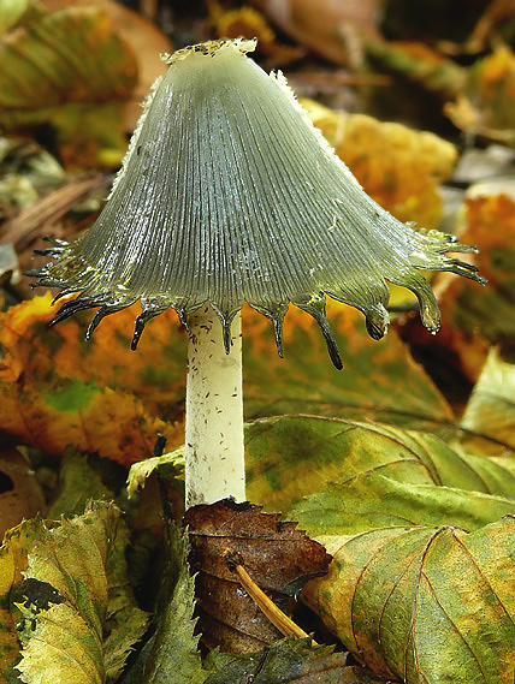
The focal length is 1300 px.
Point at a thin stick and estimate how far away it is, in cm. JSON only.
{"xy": [270, 606], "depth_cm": 19.7}
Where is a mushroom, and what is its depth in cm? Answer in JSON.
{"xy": [236, 237], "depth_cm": 18.6}
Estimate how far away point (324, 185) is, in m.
0.19
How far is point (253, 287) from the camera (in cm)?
18.4
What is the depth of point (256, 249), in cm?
18.6
